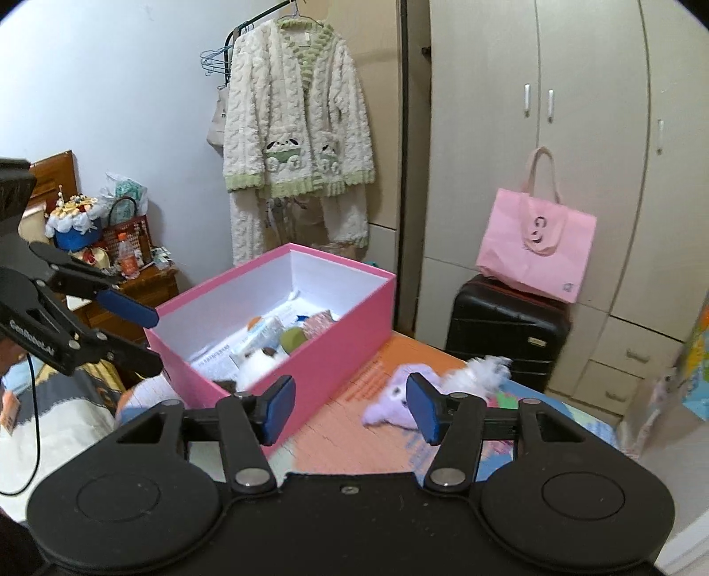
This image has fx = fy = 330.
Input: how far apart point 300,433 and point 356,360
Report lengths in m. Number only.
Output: 0.13
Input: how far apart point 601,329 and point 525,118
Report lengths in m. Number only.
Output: 0.70
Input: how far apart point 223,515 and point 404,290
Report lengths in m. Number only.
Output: 1.28
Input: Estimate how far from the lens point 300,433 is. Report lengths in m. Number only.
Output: 0.36
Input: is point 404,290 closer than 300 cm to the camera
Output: Yes
